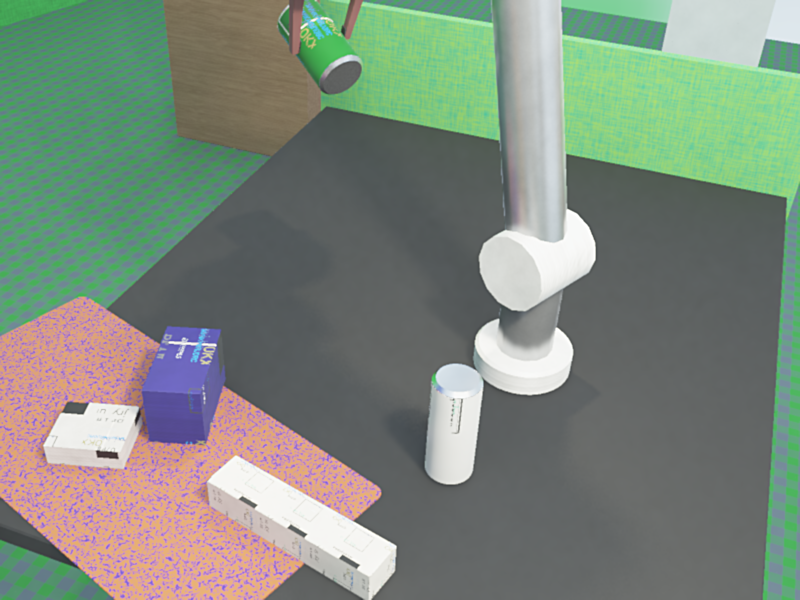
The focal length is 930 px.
[request] Where along the depth axis is point <77, 458>, counting from the camera?
[reply] I'd estimate 39.8 in.
[request] The can at <453, 423> — depth?
[reply] It's roughly 37.9 in from the lens.
[request] Point <53, 574> vs the box at <184, 386>, which is nearer the lens?
[reply] The closer one is the box at <184, 386>.
[request] How far back from the lens is point <235, 338>?
[reply] 47.7 in from the camera.
[request] Report the depth value at point <705, 423>.
[reply] I'd estimate 44.0 in.
[request] Find the distance between point <526, 171> and the camera.
[reply] Roughly 39.9 in.
[request] what is distance of point <451, 445> to the camera
[reply] Roughly 38.6 in from the viewpoint.
